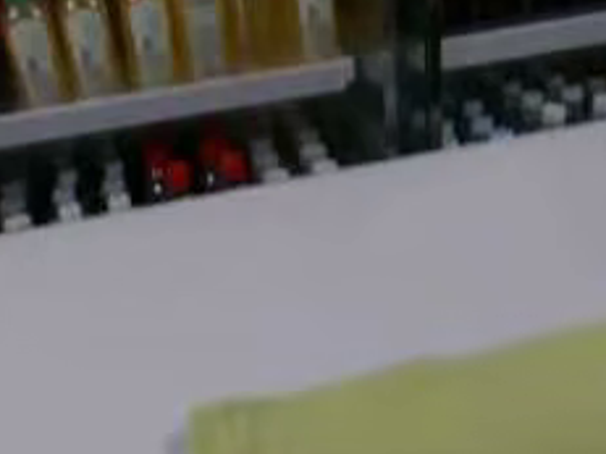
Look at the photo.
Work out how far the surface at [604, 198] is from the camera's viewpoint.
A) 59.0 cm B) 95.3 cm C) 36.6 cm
A

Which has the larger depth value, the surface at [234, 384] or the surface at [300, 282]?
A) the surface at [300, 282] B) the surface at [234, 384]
A

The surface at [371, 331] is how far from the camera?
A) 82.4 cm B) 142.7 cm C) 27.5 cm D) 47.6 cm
D

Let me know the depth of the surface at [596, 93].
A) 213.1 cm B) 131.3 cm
B

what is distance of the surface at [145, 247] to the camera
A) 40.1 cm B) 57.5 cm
B

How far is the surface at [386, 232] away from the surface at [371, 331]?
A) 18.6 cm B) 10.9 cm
B

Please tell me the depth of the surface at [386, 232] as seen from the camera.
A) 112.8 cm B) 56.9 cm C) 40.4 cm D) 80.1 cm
B

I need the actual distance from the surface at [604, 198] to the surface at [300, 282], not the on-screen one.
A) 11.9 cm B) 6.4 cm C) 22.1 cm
C

